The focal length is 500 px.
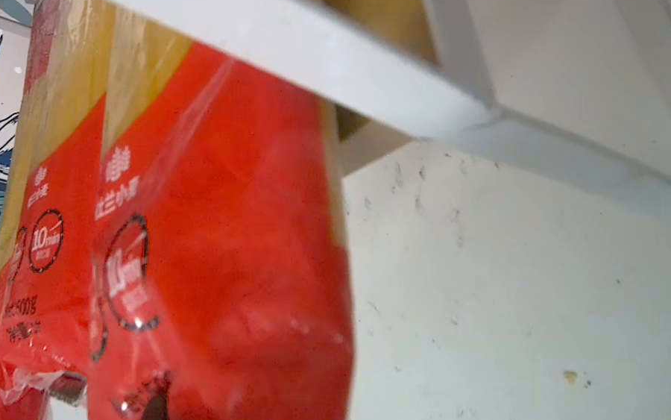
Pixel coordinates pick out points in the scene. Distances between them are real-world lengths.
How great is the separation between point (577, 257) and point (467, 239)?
4.7 cm

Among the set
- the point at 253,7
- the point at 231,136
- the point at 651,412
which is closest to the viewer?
the point at 253,7

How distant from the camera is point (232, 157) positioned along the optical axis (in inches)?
3.06

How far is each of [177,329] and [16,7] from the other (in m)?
0.458

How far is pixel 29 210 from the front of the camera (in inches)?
6.83

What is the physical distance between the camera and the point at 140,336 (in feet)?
0.262

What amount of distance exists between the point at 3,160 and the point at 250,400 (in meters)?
0.553

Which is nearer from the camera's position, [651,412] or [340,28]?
[340,28]

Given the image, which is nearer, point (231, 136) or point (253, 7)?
point (253, 7)

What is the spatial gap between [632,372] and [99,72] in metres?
0.213

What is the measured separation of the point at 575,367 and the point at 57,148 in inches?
8.28

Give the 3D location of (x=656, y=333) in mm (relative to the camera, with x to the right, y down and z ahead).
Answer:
(103, 36, 212)

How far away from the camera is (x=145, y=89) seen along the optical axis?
0.340 ft

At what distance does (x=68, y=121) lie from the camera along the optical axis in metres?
0.172

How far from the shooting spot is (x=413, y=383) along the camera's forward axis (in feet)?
0.907

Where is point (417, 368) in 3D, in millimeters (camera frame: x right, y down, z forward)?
(35, 70, 276)

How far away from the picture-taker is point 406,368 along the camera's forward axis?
0.280 metres

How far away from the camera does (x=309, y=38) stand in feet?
0.202

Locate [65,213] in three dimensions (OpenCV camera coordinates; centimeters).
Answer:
(-9.2, 0.2, 15.7)

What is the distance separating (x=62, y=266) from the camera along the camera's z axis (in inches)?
5.97

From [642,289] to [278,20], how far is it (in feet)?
0.647

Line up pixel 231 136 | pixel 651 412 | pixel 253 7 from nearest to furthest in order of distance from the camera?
pixel 253 7 < pixel 231 136 < pixel 651 412
